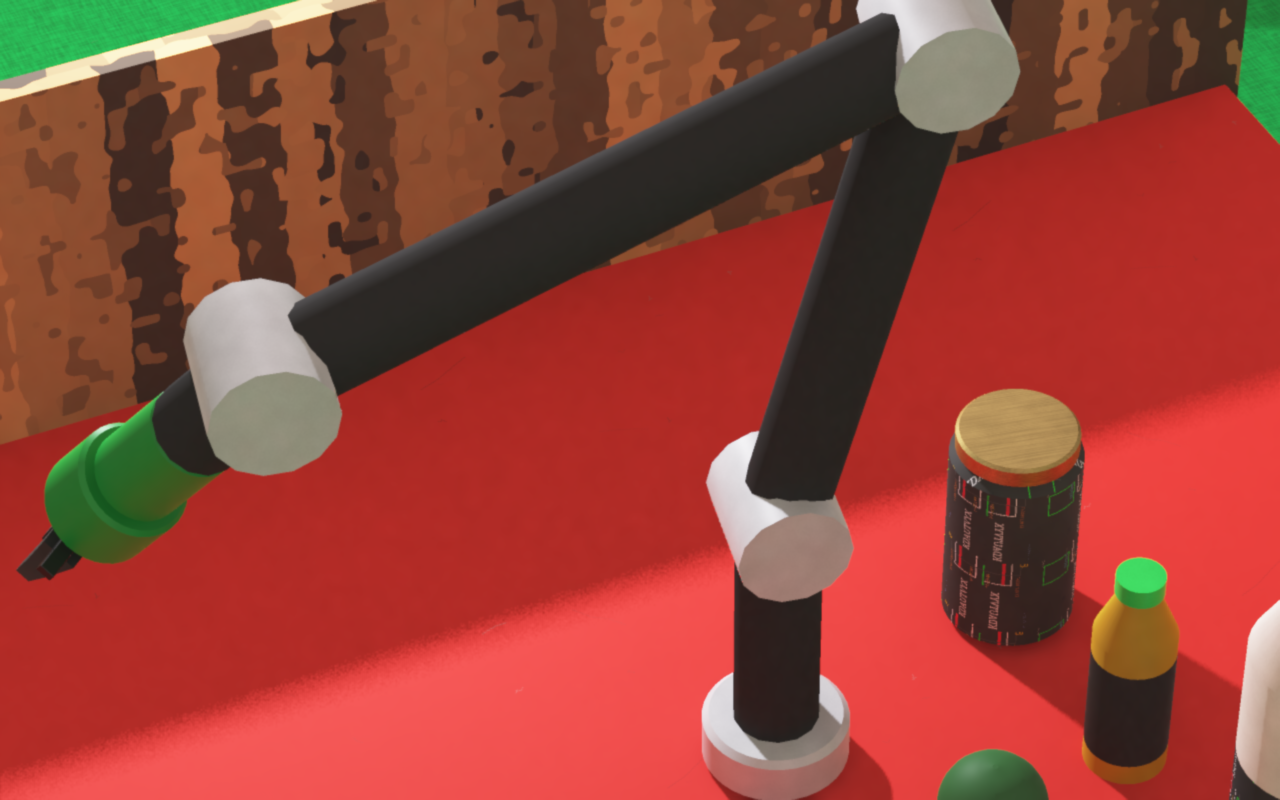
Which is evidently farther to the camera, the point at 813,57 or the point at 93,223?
the point at 93,223

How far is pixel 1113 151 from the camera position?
3054 mm

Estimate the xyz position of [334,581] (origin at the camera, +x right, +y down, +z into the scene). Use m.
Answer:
(-0.195, 0.116, 2.734)

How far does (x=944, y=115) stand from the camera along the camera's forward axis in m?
2.269

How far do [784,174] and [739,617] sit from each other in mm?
538

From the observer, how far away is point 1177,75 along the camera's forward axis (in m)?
3.085

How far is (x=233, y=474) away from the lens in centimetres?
281.0

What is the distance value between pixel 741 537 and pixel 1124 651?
24.9 cm

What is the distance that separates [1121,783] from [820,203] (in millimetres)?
581

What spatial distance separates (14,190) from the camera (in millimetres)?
2707

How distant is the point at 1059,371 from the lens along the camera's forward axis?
2.879m

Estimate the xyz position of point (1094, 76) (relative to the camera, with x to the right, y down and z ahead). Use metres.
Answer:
(0.323, -0.230, 3.050)

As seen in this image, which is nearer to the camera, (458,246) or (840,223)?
(458,246)

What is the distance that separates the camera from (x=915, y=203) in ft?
7.615

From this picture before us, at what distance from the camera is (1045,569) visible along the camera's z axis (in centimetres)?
263.9

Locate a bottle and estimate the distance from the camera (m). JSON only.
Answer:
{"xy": [1131, 677], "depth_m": 2.536}

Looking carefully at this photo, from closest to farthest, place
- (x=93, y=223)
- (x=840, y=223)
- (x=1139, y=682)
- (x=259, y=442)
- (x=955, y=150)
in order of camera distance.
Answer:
(x=259, y=442)
(x=840, y=223)
(x=1139, y=682)
(x=93, y=223)
(x=955, y=150)

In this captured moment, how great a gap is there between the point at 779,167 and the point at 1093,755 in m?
0.528
